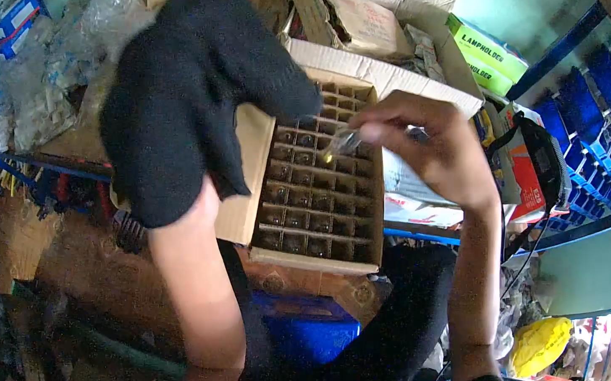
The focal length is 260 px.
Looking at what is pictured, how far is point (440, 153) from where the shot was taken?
0.606 feet

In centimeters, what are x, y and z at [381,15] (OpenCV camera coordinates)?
(14.5, -33.3, 39.4)

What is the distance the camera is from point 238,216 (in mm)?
240

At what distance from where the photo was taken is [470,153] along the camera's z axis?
0.179 metres

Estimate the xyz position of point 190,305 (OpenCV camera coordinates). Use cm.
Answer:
(-9.6, 9.6, 18.5)

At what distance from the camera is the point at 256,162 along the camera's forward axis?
0.882 feet

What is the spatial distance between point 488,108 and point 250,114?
1.806 ft

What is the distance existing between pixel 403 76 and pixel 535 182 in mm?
363

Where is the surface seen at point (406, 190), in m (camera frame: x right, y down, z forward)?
(0.131, -0.001, 0.320)

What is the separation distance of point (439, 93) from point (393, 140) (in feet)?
0.741

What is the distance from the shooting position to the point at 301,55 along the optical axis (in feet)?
1.098

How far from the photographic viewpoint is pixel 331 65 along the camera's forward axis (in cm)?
34.1

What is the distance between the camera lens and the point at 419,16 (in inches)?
17.77

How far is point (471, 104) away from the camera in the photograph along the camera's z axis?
34.8cm

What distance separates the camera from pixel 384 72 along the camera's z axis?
13.13 inches
